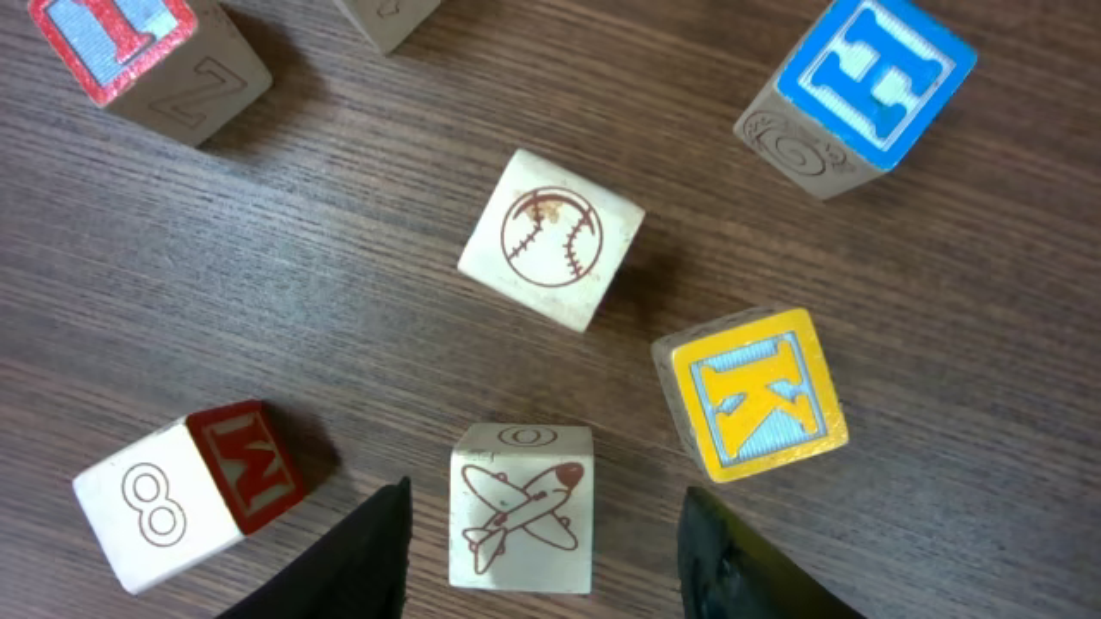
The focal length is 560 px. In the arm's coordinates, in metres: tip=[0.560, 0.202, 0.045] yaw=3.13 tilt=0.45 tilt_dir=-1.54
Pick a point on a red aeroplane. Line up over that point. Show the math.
Red aeroplane: pixel (520, 504)
Where the gripper would land: (546, 479)
Gap right in the image ≈ -0.006 m
Gap up in the image ≈ -0.006 m
Image right, in the arm's axes = (cos(yaw), sin(yaw)) = (cos(3.13), sin(3.13)) = (-1.000, 0.012)
Image up, in the arm's axes = (-sin(yaw), cos(yaw)) = (-0.012, -1.000)
Move = gap right × image right + gap up × image up = -0.006 × (-1.000, 0.012) + (-0.006) × (-0.012, -1.000) = (0.006, 0.006) m
Target = tip + move = (0.560, 0.202) + (0.006, 0.006) = (0.566, 0.208) m
Length of the move = √(0.006² + 0.006²) = 0.008 m
Lined up already (within 0.02 m)? 0.008 < 0.02, so yes
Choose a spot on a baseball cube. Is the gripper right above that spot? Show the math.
Baseball cube: pixel (551, 238)
Where the gripper would land: (546, 479)
Gap right in the image ≈ 0.000 m
Gap up in the image ≈ 0.049 m
Image right, in the arm's axes = (cos(yaw), sin(yaw)) = (cos(3.13), sin(3.13)) = (-1.000, 0.012)
Image up, in the arm's axes = (-sin(yaw), cos(yaw)) = (-0.012, -1.000)
Move = gap right × image right + gap up × image up = 0.000 × (-1.000, 0.012) + 0.049 × (-0.012, -1.000) = (-0.001, -0.049) m
Target = tip + move = (0.560, 0.202) + (-0.001, -0.049) = (0.559, 0.153) m
Length of the move = √((-0.001)² + (-0.049)²) = 0.049 m
Lined up (within 0.02 m)? 0.049 ≥ 0.02, so no
